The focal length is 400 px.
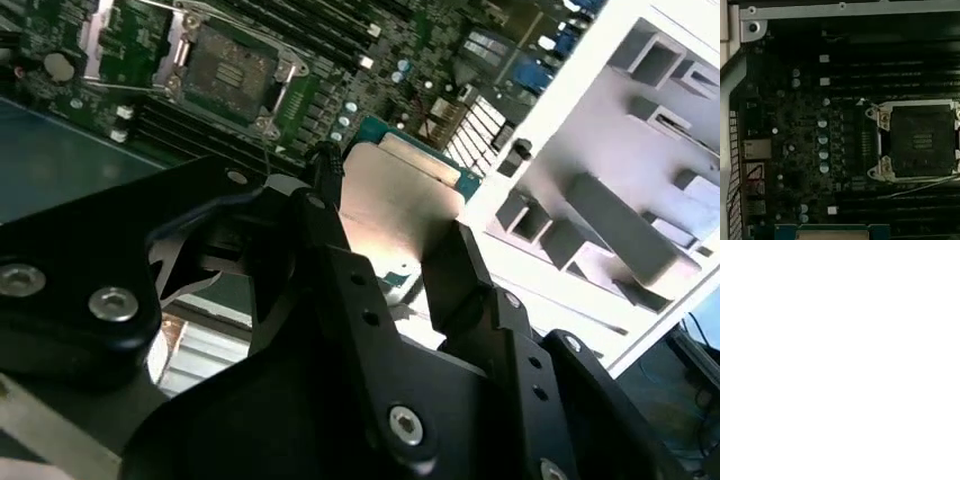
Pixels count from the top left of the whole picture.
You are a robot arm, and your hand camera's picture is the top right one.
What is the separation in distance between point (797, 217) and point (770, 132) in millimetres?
82

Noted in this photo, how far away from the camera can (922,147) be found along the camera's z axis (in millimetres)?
374

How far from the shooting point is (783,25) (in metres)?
0.23

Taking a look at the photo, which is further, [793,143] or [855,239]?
[793,143]

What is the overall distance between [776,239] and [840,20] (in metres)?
0.14

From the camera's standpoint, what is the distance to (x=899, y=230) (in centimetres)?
37.2

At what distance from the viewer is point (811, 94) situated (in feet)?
1.21

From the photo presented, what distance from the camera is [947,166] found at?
0.38 metres

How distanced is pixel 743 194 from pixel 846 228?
195mm

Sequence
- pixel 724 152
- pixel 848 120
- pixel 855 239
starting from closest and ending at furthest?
pixel 855 239
pixel 724 152
pixel 848 120

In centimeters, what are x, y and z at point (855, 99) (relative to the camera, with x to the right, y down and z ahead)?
(1.4, -1.9, 37.1)

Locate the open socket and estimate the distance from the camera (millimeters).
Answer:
(921, 141), 374 millimeters

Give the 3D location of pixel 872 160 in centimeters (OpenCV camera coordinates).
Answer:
(3.0, 3.8, 37.3)

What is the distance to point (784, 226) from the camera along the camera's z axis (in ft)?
0.51

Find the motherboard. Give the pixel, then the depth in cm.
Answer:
(802, 113), 36.9 cm

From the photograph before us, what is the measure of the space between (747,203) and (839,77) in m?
0.14

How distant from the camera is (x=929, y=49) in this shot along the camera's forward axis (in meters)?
0.37

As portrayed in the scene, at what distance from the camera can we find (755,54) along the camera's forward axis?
0.917 feet

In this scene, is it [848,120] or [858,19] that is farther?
[848,120]
